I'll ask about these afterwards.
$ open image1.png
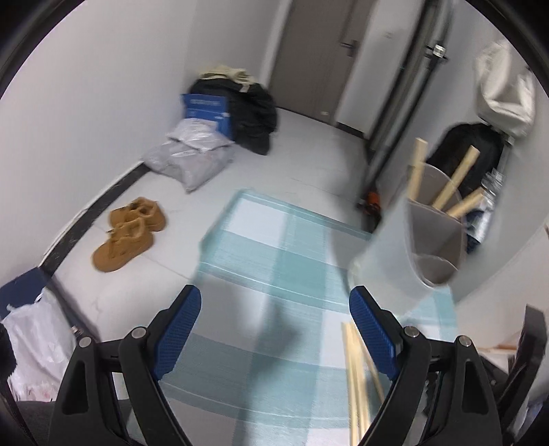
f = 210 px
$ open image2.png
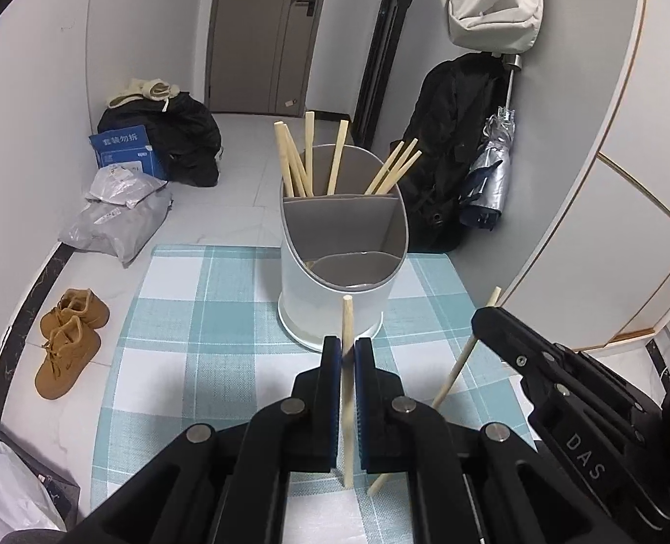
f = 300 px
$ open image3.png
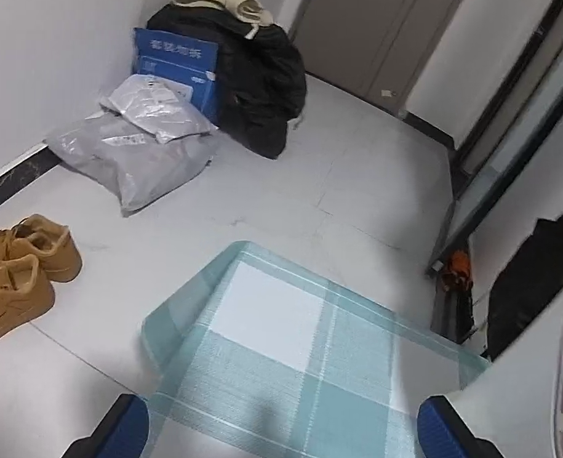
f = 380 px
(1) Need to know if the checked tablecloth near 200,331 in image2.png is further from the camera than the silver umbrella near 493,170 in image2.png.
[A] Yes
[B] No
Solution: B
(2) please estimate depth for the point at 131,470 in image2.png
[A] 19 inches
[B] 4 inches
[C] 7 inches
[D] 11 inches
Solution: C
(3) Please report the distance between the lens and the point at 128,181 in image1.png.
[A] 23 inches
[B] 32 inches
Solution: B
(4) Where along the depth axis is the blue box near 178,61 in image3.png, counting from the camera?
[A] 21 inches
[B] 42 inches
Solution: B
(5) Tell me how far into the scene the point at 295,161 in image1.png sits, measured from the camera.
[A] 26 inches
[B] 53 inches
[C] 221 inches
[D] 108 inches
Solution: B
